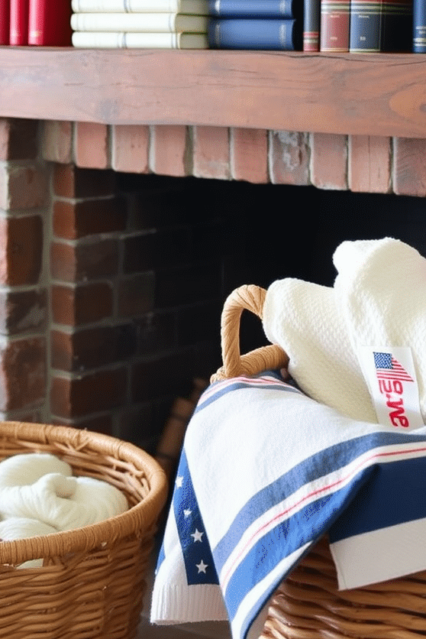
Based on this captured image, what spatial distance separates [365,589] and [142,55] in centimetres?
113

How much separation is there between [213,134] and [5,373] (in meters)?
0.61

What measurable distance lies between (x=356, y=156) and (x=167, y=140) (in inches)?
14.2

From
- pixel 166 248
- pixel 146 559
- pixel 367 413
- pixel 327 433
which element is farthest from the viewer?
pixel 166 248

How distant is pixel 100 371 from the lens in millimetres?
2349

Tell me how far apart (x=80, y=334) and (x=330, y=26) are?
81 cm

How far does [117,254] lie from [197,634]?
2.34ft

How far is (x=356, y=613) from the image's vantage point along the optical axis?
103cm

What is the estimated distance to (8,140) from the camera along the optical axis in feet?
7.11

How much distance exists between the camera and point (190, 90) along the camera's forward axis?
1.88 meters

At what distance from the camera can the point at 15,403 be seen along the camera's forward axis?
2259 millimetres

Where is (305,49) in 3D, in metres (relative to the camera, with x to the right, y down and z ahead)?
(0.14, -0.40, 1.79)

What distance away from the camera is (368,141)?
5.89ft

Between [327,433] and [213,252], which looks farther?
[213,252]

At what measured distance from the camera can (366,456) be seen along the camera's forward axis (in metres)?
0.99

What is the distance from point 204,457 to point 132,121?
37.0 inches

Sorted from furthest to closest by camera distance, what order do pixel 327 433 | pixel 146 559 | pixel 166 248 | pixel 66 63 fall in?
pixel 166 248, pixel 66 63, pixel 146 559, pixel 327 433

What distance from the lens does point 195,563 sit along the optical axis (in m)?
1.25

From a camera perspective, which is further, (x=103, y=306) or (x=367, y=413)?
(x=103, y=306)

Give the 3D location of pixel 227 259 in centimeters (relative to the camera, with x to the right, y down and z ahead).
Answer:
(3, -13, 261)

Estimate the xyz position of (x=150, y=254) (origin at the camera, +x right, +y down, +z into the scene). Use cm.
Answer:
(-12, -13, 241)

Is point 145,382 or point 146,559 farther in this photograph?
point 145,382

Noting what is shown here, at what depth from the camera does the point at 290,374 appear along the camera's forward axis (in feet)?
4.24
